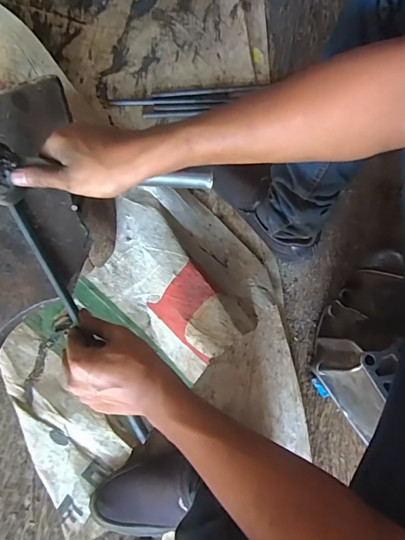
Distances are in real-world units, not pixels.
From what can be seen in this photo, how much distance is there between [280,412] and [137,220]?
394mm

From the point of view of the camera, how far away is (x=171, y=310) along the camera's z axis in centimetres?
63.4

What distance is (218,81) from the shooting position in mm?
756

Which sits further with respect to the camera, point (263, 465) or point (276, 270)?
point (276, 270)

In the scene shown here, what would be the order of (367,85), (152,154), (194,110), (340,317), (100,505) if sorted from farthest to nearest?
(194,110), (340,317), (100,505), (152,154), (367,85)

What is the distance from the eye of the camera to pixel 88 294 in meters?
0.68

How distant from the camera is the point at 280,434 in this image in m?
0.64

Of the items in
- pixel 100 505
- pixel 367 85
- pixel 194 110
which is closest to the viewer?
pixel 367 85

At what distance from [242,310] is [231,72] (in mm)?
453

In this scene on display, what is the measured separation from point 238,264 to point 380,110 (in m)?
0.40

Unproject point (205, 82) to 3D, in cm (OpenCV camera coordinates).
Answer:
(0.5, -35.8, 75.5)

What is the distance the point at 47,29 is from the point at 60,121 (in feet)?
1.43

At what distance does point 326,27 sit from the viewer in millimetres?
783

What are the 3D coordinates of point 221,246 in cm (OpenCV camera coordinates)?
(3.3, -4.0, 69.2)

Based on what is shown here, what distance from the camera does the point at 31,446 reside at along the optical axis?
618 mm

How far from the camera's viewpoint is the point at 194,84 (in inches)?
29.60

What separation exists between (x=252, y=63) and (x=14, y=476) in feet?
2.71

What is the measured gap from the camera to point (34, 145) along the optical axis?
47.3 centimetres

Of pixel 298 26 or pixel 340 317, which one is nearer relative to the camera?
pixel 340 317

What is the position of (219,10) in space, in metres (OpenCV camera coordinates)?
(0.034, -0.517, 0.784)

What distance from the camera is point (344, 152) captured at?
33.9cm

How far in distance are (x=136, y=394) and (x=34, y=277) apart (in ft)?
0.61

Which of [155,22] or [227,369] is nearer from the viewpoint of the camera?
[227,369]
